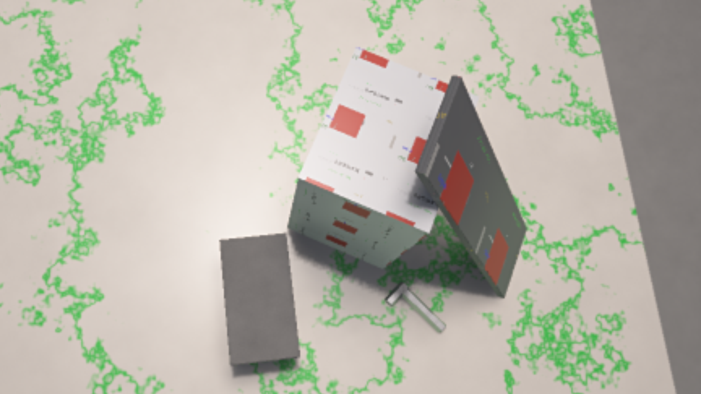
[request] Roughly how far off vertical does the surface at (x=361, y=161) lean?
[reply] 90°
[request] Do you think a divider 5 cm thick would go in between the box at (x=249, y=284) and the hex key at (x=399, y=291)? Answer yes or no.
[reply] yes
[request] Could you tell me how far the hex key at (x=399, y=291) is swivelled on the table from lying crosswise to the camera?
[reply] 44°
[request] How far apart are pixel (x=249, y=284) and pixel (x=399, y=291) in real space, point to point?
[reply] 13 cm
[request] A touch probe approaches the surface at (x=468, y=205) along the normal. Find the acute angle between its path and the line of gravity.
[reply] 58°
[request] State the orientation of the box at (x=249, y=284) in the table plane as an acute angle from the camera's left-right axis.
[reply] 82°
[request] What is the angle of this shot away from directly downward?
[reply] 17°
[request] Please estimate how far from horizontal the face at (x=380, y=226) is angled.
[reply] 90°
